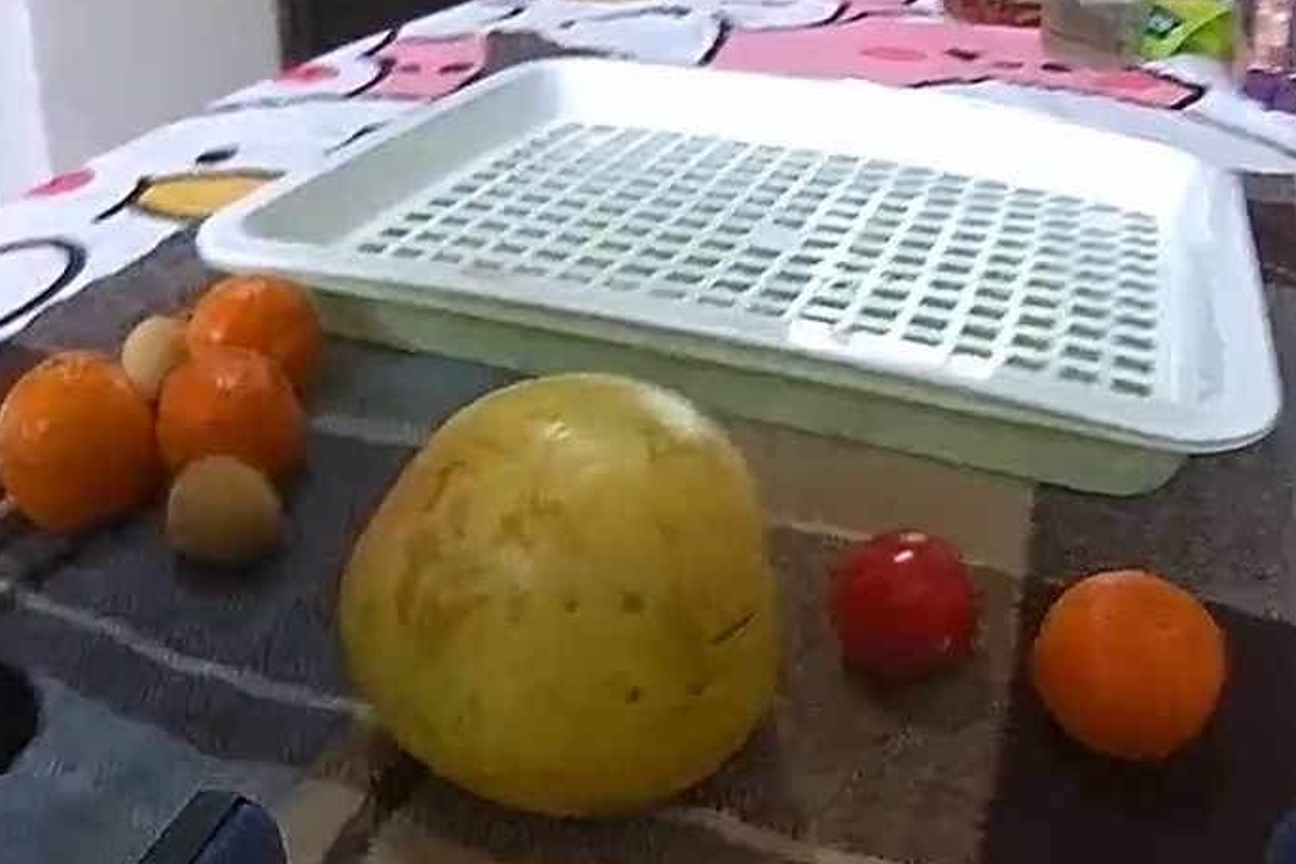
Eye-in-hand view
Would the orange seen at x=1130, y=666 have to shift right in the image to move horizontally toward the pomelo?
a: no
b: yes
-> a: no
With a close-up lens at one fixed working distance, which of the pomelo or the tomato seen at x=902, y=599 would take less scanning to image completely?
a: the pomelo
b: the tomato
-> b: the tomato
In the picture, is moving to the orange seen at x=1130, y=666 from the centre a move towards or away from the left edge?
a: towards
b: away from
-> b: away from
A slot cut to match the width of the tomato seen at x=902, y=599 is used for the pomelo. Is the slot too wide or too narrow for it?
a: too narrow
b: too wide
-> a: too narrow
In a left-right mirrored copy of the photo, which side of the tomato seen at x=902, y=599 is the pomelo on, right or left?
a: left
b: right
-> b: right
